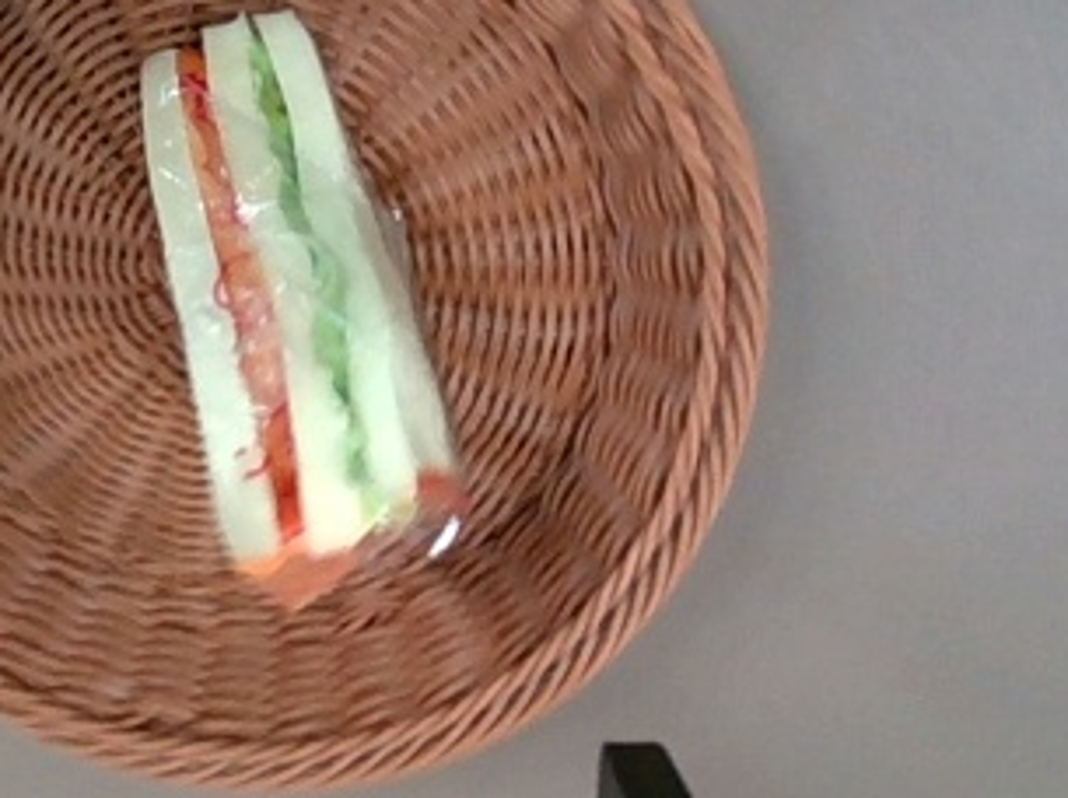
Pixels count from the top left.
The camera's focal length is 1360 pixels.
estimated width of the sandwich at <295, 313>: 2 in
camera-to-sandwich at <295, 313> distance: 12 in
